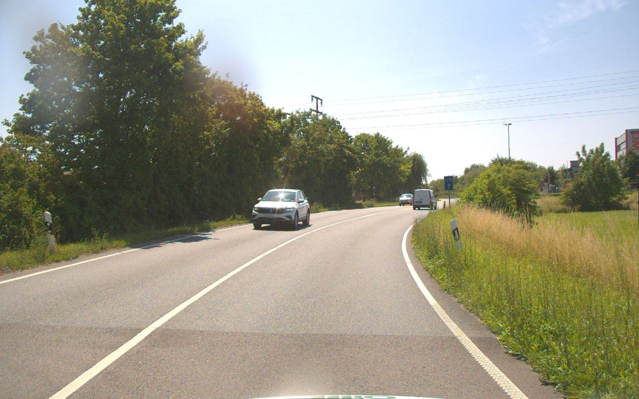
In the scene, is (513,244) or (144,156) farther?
(144,156)

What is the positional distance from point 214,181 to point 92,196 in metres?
9.57

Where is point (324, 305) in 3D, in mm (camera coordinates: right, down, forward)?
(-2, 1488, 7699)

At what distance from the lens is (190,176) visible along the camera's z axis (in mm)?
25294

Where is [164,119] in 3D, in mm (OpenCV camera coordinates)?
(-6424, -2926, 21576)

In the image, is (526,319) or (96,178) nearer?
(526,319)

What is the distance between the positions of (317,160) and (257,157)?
1098 cm

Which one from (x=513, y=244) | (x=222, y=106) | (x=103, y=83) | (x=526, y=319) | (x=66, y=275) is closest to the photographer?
(x=526, y=319)

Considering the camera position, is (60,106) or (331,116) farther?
(331,116)

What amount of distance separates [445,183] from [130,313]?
30743 millimetres

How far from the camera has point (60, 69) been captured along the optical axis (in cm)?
1860

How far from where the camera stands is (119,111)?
18659 millimetres

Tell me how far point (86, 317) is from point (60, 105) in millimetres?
16151

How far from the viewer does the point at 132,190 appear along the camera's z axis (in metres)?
20.4

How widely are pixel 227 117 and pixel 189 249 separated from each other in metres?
15.8

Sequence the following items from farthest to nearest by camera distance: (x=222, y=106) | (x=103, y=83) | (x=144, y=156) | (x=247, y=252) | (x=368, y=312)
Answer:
(x=222, y=106)
(x=144, y=156)
(x=103, y=83)
(x=247, y=252)
(x=368, y=312)

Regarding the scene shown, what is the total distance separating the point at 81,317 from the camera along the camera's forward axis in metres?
6.55

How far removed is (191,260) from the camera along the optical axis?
12214 mm

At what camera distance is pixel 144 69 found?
18.5 meters

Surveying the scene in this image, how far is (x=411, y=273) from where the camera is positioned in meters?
10.9

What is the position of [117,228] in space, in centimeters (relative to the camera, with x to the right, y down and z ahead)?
(-706, 105, 1828)

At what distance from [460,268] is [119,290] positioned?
5.60 metres

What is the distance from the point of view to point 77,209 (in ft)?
52.9
